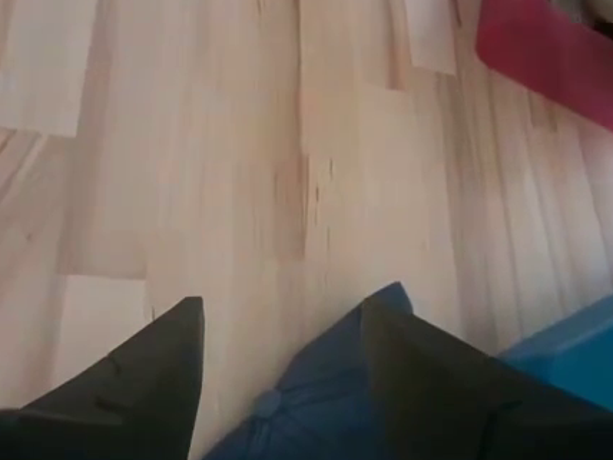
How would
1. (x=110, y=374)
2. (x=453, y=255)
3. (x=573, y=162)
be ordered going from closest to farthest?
(x=110, y=374), (x=453, y=255), (x=573, y=162)

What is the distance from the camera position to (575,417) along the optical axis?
0.059 meters

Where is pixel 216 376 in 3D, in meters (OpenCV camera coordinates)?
(-0.048, 0.077, 0.240)

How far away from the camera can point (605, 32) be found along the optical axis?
385 mm

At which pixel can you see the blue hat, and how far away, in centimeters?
(291,422), 23.2 centimeters

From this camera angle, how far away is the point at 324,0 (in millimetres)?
354

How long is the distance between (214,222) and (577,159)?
0.315 meters

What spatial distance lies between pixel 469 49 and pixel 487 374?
0.384 meters

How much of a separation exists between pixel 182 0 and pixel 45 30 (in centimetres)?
9.2

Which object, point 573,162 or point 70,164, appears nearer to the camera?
point 70,164

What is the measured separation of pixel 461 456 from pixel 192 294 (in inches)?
7.73

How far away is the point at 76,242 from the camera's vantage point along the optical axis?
0.754 feet

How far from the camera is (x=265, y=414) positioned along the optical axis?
23.0 cm

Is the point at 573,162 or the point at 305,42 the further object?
the point at 573,162

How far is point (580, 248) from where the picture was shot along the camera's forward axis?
38.1cm

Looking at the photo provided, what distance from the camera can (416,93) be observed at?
362 mm

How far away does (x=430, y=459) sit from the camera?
79mm

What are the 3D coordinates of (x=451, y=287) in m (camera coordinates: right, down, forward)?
(0.094, 0.038, 0.320)
